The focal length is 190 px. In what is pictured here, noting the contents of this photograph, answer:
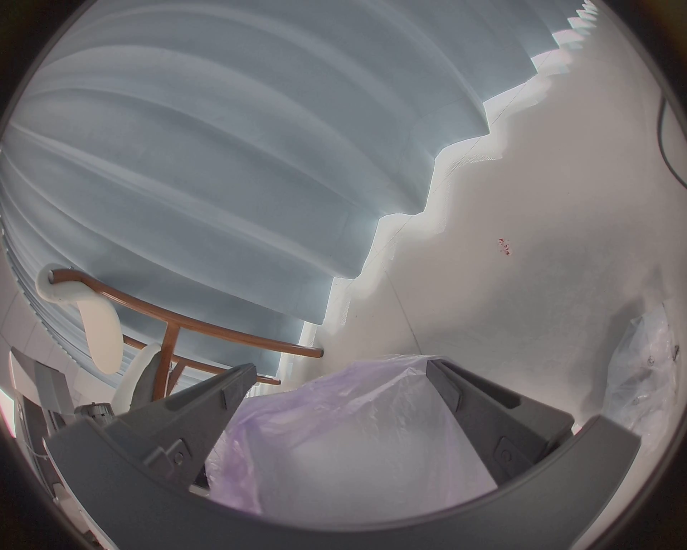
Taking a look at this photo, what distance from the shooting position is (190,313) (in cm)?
45.3

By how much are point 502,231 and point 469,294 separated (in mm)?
111

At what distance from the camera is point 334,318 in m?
0.53

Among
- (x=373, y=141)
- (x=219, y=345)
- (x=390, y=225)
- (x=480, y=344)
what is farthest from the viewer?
(x=219, y=345)

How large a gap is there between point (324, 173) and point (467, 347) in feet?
1.28

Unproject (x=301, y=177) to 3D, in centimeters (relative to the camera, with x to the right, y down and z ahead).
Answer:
(-8.4, -19.9, 34.7)

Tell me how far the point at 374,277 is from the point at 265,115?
399 mm

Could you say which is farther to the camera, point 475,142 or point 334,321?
point 334,321

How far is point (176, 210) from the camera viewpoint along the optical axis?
1.081ft

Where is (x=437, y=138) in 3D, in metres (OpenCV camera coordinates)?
(0.207, -0.299, 0.323)

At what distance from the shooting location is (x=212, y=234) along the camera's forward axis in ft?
1.24

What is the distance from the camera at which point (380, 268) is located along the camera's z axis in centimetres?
44.8

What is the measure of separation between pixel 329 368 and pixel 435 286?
1.097 feet

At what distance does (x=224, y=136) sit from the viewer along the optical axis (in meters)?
0.26

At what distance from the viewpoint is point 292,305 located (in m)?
0.49

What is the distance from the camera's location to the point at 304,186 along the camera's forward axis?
1.159 ft

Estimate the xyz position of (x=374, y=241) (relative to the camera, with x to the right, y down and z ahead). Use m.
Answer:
(0.088, -0.095, 0.509)

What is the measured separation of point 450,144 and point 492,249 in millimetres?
271

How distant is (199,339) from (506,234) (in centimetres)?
88.3

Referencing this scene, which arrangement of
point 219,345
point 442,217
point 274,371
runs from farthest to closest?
point 274,371 > point 219,345 > point 442,217

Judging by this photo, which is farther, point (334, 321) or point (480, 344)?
point (334, 321)

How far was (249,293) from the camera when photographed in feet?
1.42

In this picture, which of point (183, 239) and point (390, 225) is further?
point (390, 225)
